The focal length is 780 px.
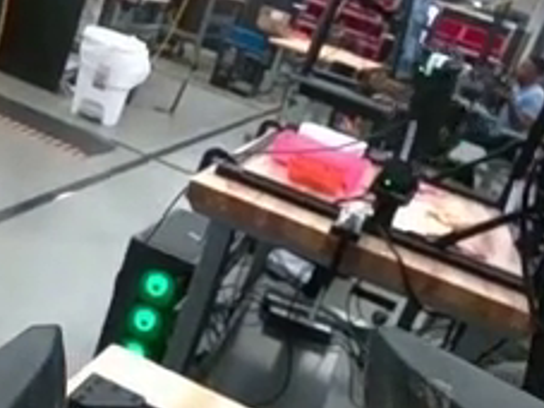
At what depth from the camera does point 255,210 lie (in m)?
1.70

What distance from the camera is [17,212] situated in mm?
3486

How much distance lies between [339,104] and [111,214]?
1469 millimetres

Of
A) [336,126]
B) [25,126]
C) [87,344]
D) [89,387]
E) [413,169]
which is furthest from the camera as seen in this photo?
[25,126]

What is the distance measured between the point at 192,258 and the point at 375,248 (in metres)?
0.67

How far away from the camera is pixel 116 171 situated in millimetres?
4615

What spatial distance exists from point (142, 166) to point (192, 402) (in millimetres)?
4220

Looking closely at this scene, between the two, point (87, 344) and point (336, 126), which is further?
point (336, 126)

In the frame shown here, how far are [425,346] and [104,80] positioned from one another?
543.0 centimetres

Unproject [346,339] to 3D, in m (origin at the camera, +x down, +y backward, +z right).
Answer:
(0.486, -2.829, 0.252)

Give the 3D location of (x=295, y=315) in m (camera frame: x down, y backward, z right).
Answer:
(0.390, -2.738, 0.072)

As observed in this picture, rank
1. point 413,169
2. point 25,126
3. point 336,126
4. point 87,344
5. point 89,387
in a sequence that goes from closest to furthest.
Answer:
1. point 89,387
2. point 413,169
3. point 87,344
4. point 336,126
5. point 25,126

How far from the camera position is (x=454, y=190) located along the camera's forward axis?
2.54 meters

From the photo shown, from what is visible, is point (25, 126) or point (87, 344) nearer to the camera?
point (87, 344)

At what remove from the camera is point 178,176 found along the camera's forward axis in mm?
4959

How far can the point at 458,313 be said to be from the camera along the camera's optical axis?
1619mm

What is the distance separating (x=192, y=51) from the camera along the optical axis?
5967 millimetres

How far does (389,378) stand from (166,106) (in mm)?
6284

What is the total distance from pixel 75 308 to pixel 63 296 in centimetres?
8.2

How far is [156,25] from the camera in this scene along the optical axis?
5910mm

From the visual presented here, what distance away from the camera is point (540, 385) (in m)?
0.64

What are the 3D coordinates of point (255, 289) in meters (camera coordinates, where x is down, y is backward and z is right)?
(0.308, -2.811, -0.071)
